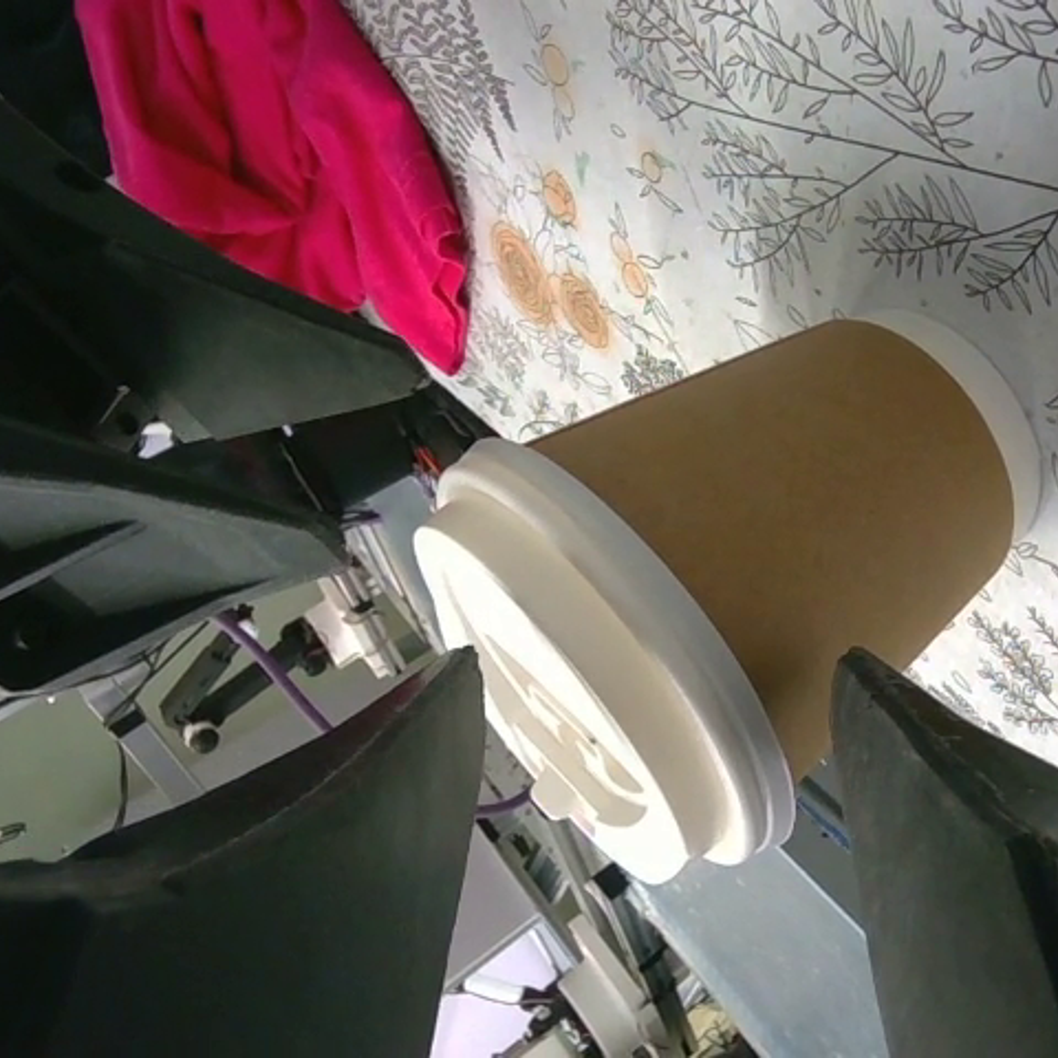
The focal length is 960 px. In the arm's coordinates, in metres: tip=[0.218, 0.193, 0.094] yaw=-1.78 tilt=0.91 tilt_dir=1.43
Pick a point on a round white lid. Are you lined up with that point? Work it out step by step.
Round white lid: pixel (622, 710)
Spot straight below the gripper: (900, 491)
Gap right in the picture: about 0.007 m, ignoring height (the point only appears left of the landing spot because of the viewpoint)
Gap up in the picture: about 0.008 m, ignoring height (the point only appears below the landing spot because of the viewpoint)
Picture right, in the arm's axes = (cos(yaw), sin(yaw)) = (cos(-1.78), sin(-1.78)) = (-0.208, -0.978)
Picture up, in the arm's axes = (-sin(yaw), cos(yaw)) = (0.978, -0.208)
Move = gap right * picture right + gap up * picture up = 0.007 * (-0.208, -0.978) + 0.008 * (0.978, -0.208) = (0.006, -0.009) m
Target = tip + move = (0.218, 0.193) + (0.006, -0.009) = (0.224, 0.184) m
Length of the move = sqrt(0.006^2 + (-0.009)^2) = 0.011 m
Lined up (within 0.02 m)? 0.011 < 0.02, so yes
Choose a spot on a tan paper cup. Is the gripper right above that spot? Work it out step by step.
Tan paper cup: pixel (765, 519)
Spot straight below the gripper: (900, 491)
Gap right in the picture: about -0.004 m
Gap up in the picture: about 0.011 m, ignoring height (the point only appears below the landing spot because of the viewpoint)
Picture right, in the arm's axes = (cos(yaw), sin(yaw)) = (cos(-1.78), sin(-1.78)) = (-0.208, -0.978)
Picture up, in the arm's axes = (-sin(yaw), cos(yaw)) = (0.978, -0.208)
Move = gap right * picture right + gap up * picture up = -0.004 * (-0.208, -0.978) + 0.011 * (0.978, -0.208) = (0.012, 0.002) m
Target = tip + move = (0.218, 0.193) + (0.012, 0.002) = (0.230, 0.195) m
Length of the move = sqrt(0.012^2 + 0.002^2) = 0.012 m
Lined up (within 0.02 m)? 0.012 < 0.02, so yes
